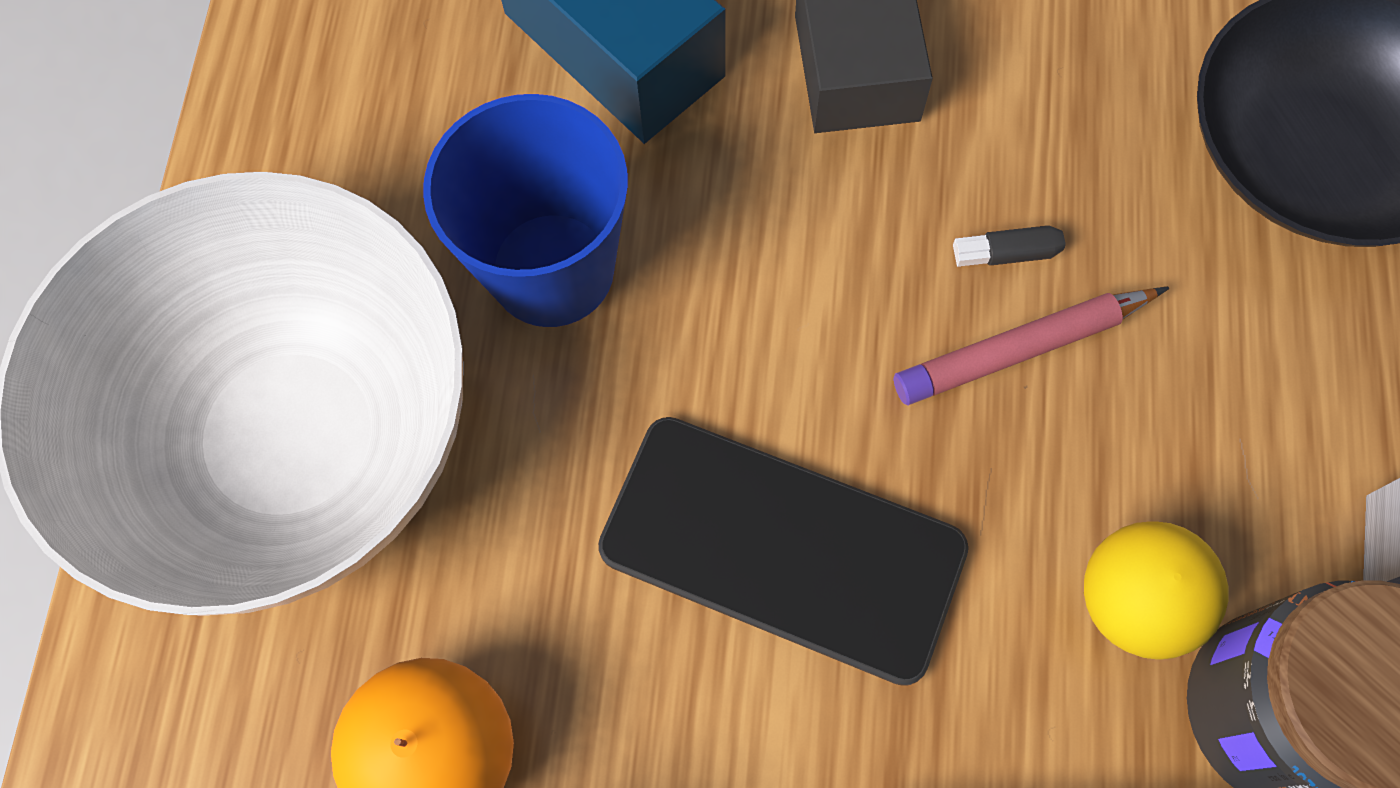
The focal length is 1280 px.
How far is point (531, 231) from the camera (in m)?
0.618
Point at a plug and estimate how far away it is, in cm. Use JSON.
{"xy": [1009, 246], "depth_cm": 60.1}
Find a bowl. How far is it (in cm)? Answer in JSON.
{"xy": [230, 395], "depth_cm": 59.3}
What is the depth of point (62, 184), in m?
1.427
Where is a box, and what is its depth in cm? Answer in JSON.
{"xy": [863, 62], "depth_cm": 60.3}
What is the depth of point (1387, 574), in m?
0.538
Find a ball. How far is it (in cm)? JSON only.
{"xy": [1156, 590], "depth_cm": 50.5}
